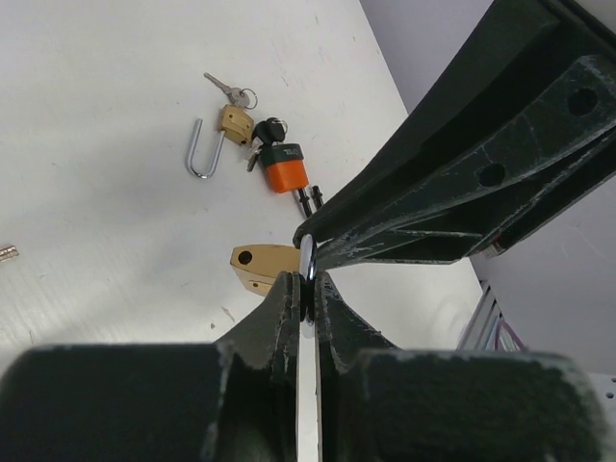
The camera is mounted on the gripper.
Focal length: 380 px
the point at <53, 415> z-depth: 1.2 in
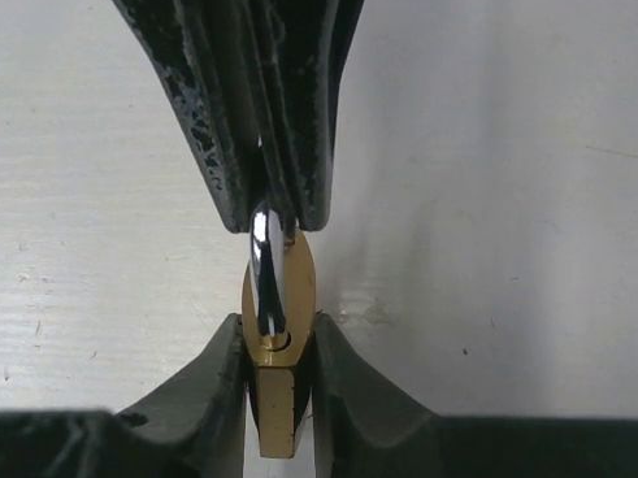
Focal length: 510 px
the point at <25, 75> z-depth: 7.8 in
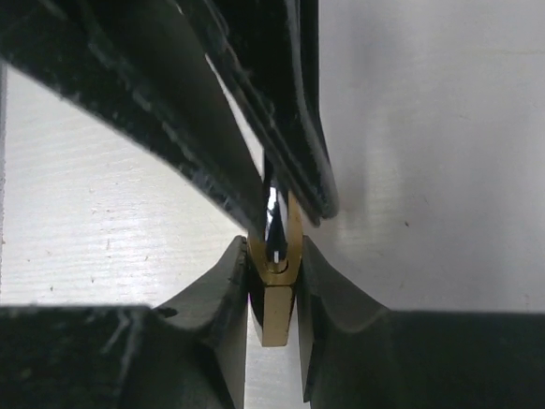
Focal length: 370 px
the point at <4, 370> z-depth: 1.2 in
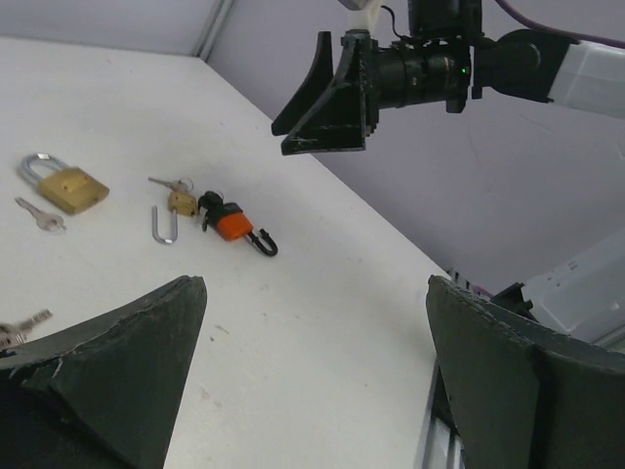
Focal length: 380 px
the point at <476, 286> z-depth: 31.3 in
